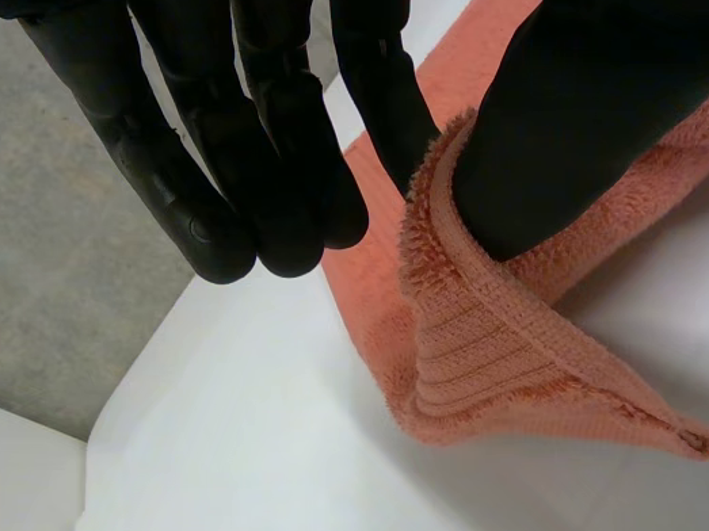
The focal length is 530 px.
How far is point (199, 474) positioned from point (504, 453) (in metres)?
0.23

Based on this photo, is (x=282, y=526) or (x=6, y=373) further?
(x=6, y=373)

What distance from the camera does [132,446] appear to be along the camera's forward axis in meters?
0.46

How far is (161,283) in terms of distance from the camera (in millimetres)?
614

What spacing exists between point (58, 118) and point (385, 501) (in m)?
0.52

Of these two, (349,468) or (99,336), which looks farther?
(99,336)

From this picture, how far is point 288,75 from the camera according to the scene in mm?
135

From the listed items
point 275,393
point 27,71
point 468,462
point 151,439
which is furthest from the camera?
point 27,71

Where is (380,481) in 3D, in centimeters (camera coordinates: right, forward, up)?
(1.0, 21.3, -8.8)

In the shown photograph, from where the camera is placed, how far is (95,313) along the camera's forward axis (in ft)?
1.94

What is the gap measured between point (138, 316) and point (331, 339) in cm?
39.0

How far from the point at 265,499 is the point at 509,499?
14.7 centimetres

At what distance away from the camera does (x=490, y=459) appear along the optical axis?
0.18 meters

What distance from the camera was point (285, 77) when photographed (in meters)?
0.14

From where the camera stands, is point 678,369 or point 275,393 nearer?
point 678,369

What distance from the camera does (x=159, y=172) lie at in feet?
0.37

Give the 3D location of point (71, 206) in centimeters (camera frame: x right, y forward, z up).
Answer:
(-29.9, 55.8, 6.2)

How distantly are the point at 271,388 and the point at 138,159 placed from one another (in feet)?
0.77

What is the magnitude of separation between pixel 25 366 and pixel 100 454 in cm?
14.2

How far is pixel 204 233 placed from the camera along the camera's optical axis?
115 mm

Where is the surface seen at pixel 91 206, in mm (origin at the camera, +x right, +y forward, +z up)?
(-281, 566, 63)

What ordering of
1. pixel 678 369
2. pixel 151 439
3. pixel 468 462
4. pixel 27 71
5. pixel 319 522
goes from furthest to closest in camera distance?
pixel 27 71, pixel 151 439, pixel 319 522, pixel 468 462, pixel 678 369

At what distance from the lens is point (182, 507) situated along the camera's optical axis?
0.33 m
